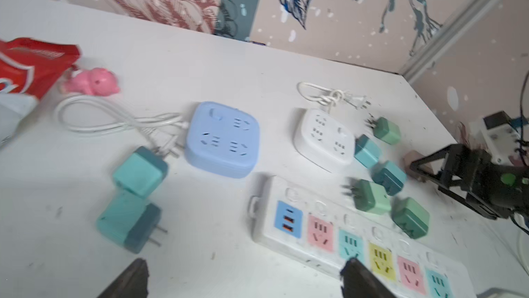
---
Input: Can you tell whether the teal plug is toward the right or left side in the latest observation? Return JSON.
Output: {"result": "left"}
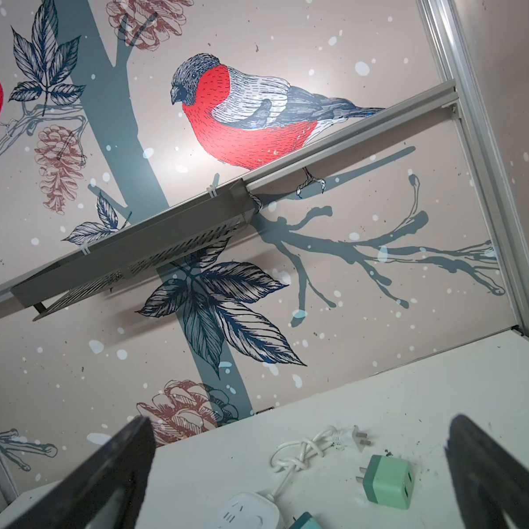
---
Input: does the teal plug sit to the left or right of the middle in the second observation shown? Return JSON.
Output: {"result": "right"}
